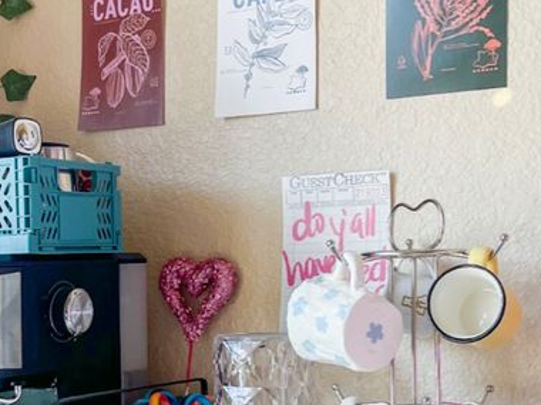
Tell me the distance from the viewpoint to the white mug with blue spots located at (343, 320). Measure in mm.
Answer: Approximately 1195 millimeters.
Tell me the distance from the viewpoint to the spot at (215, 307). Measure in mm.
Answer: Approximately 1467 millimeters.
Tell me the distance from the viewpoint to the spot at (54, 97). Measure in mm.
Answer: Approximately 1631 millimeters.
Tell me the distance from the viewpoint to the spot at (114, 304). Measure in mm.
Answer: Approximately 1415 millimeters.
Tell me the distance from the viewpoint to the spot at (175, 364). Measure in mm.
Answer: Approximately 1522 millimeters.
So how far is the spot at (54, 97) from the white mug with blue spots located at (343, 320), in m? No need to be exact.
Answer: Approximately 0.56 meters.
